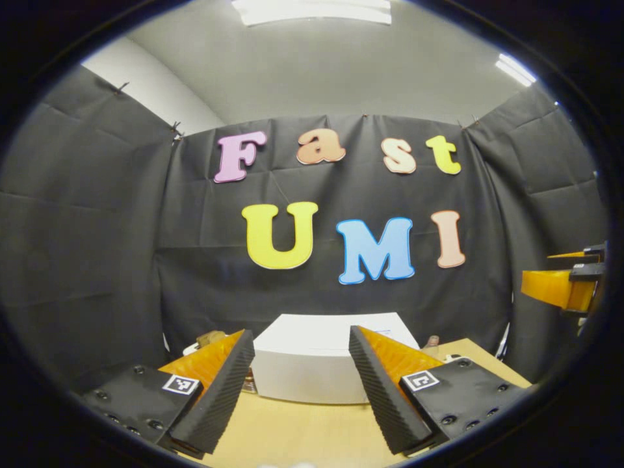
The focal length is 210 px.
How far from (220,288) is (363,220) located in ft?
2.338

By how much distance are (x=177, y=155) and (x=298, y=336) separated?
4.112ft

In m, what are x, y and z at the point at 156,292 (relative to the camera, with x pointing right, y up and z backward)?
(-0.737, -0.321, -0.755)

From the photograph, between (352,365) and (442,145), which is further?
(442,145)

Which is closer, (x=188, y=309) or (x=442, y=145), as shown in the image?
(x=188, y=309)

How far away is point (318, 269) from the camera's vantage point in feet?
2.782

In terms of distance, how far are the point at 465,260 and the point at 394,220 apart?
0.441 m

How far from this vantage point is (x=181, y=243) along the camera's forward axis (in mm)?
843

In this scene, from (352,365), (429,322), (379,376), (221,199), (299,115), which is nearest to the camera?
(379,376)

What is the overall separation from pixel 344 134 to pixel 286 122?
35.5 centimetres

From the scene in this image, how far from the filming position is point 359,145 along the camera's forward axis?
0.988 m

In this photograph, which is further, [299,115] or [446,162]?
[299,115]

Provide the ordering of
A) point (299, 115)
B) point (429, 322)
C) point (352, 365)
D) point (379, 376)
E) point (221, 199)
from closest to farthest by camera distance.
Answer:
point (379, 376), point (352, 365), point (429, 322), point (221, 199), point (299, 115)

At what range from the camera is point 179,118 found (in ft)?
4.749

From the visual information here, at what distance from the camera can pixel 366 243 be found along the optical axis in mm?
861

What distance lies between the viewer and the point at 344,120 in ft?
3.404

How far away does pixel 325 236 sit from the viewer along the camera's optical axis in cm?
88.0

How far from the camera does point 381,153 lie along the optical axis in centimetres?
97.0

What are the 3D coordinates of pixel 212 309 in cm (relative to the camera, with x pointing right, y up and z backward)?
(-44.2, -38.3, -79.7)

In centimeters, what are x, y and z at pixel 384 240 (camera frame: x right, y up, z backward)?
(31.3, -3.3, -85.8)

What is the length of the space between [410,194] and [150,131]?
149.5 centimetres

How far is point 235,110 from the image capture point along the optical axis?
6.905ft

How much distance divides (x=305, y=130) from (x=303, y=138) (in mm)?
71
